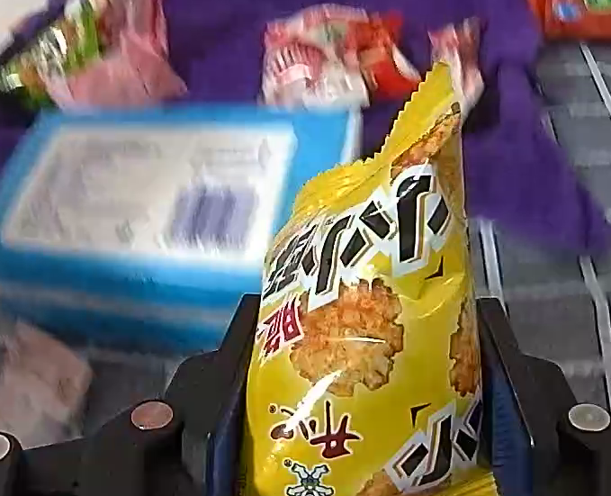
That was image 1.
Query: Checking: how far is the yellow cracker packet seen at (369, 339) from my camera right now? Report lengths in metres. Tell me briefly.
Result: About 0.083 metres from the camera.
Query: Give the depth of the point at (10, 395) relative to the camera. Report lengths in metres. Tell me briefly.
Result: Roughly 0.201 metres from the viewpoint.
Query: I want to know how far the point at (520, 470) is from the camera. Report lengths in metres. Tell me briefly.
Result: Looks like 0.073 metres.
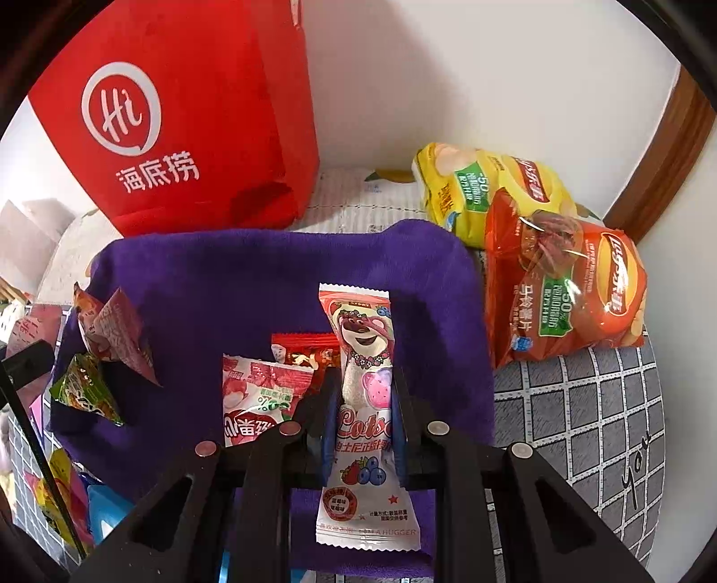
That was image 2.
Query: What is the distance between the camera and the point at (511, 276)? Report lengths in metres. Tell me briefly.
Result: The depth is 0.158 metres.
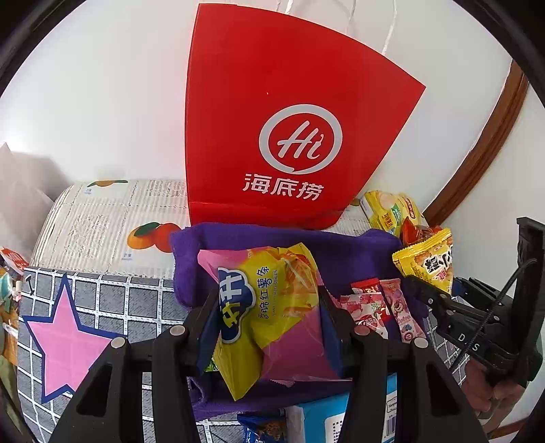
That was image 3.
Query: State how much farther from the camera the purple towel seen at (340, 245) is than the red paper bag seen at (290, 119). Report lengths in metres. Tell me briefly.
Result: The purple towel seen at (340, 245) is 0.130 metres farther back.
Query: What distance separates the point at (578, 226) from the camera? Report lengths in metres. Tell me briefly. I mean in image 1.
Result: I'd say 0.219 metres.
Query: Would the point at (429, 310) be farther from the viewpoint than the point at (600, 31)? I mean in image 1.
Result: Nope.
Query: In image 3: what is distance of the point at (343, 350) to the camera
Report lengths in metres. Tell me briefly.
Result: The point at (343, 350) sits about 0.068 metres away.
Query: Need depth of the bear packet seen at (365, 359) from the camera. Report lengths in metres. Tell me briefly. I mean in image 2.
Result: It's 0.115 metres away.
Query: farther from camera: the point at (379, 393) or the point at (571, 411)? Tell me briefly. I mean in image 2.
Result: It would be the point at (571, 411).
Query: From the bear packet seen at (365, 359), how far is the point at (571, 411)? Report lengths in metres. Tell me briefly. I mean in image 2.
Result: ~0.177 metres
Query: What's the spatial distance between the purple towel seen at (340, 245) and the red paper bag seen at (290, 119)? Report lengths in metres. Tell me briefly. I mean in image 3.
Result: Just about 0.196 metres.
